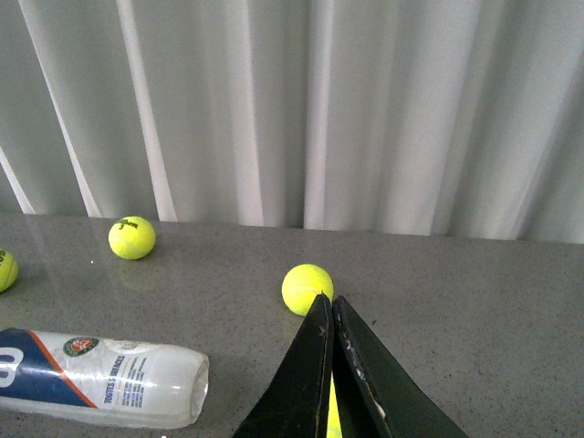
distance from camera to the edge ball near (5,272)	50.6 cm
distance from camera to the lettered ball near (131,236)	55.8 cm
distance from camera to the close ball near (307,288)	45.4 cm
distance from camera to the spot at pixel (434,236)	66.9 cm
